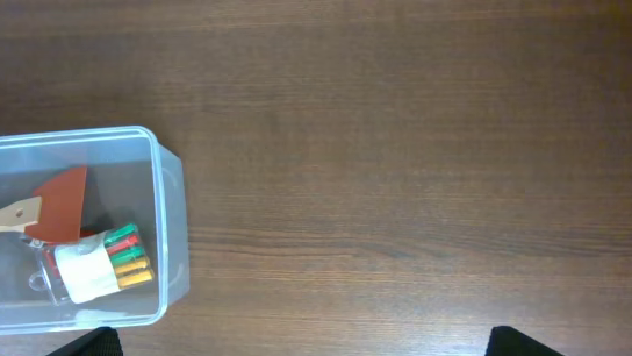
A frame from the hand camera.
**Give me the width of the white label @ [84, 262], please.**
5.2 cm

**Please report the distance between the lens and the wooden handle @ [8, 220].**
42.8 cm

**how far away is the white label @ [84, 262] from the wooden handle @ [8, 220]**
11.6 cm

